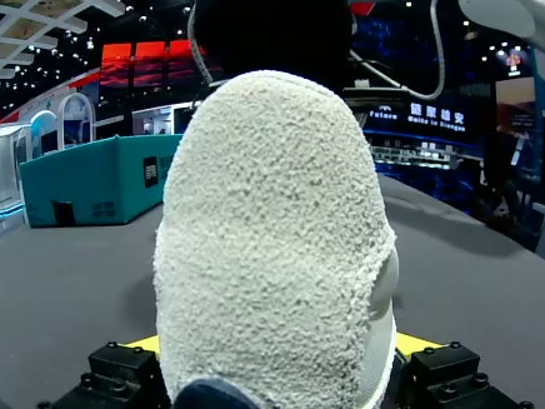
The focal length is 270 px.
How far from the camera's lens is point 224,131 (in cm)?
5.4

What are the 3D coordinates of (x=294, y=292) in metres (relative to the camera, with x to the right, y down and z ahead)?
(0.004, 0.016, 0.046)

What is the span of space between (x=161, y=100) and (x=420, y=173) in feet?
14.211

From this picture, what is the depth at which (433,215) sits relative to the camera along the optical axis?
0.405 meters

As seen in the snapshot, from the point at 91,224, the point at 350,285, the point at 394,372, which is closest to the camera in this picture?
the point at 350,285

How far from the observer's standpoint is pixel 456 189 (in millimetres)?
2463

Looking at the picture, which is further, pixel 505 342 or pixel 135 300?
pixel 135 300

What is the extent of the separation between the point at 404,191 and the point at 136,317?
63.3 centimetres

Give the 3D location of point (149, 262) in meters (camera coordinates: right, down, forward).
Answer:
(-0.132, 0.057, 0.255)

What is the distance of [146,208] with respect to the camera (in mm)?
453

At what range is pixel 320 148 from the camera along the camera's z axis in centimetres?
5.2

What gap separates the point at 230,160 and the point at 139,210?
1.426ft

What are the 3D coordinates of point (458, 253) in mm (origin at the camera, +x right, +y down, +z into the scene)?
(217, 51, 251)

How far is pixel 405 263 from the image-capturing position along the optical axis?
23.7 centimetres

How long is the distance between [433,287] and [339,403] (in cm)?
19.6

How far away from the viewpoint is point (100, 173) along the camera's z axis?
1.190 feet

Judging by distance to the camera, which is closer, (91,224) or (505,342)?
(505,342)

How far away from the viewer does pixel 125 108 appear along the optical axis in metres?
4.274

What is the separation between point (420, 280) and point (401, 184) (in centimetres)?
59.1

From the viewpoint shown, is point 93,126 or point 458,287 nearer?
point 458,287

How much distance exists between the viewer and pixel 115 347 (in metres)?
0.066

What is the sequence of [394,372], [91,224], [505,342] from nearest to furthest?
[394,372]
[505,342]
[91,224]

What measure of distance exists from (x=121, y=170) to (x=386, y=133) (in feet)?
7.979
